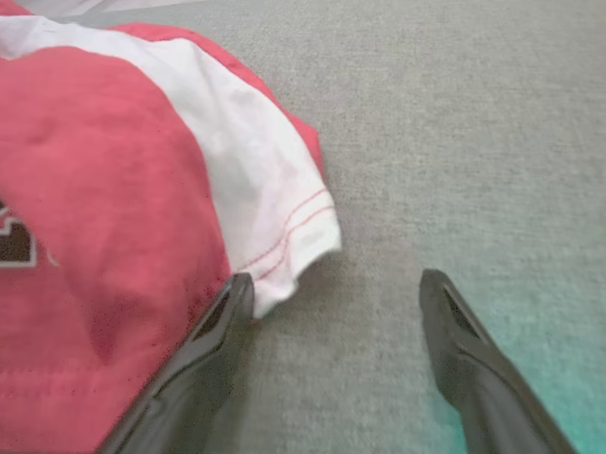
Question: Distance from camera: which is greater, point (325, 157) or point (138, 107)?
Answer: It's point (325, 157).

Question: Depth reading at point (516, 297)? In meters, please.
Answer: Its depth is about 0.098 m.

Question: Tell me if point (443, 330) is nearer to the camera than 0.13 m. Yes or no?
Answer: Yes.

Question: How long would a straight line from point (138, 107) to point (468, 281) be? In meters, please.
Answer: About 0.093 m.

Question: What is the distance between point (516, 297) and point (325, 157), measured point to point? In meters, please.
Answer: Approximately 0.076 m.

